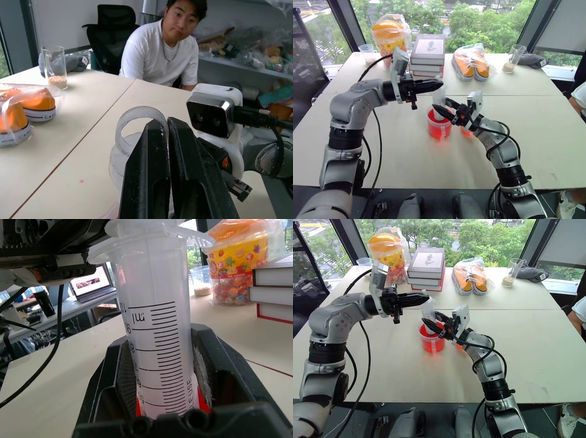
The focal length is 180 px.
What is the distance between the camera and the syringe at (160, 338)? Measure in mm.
77
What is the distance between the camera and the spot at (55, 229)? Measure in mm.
100
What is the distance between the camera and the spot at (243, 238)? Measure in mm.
389
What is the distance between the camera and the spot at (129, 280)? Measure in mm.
73
